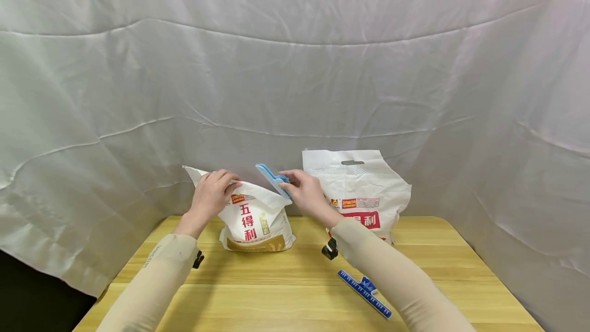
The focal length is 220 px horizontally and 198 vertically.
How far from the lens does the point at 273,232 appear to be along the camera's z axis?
0.606m

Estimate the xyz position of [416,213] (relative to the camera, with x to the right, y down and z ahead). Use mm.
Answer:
(448, 193, 804)

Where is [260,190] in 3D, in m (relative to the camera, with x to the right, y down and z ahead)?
(-0.088, 0.073, 0.581)

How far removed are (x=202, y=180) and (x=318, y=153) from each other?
30.5cm

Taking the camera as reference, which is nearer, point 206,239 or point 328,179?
point 328,179

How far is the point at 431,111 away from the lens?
53.8cm

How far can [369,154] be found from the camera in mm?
542

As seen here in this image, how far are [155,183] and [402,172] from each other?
0.759 m

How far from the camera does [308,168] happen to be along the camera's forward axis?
0.616 metres

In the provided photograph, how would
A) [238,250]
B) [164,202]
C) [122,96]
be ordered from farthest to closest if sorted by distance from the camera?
[164,202]
[238,250]
[122,96]

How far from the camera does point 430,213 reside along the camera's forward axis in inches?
30.77

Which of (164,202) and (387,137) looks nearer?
(387,137)

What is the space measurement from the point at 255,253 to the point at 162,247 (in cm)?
31.5

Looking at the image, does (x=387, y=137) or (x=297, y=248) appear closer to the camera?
(x=387, y=137)

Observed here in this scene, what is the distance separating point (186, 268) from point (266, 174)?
0.850ft

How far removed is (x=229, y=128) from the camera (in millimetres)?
568

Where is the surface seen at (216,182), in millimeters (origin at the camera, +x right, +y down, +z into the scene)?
(-174, 42, 492)

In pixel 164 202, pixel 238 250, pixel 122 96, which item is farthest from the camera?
pixel 164 202

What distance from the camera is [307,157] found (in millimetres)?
619

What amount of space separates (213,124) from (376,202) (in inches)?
18.76

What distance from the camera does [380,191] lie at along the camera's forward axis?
56.7 centimetres

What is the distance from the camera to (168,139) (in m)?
0.597

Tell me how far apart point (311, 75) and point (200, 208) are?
40.0cm
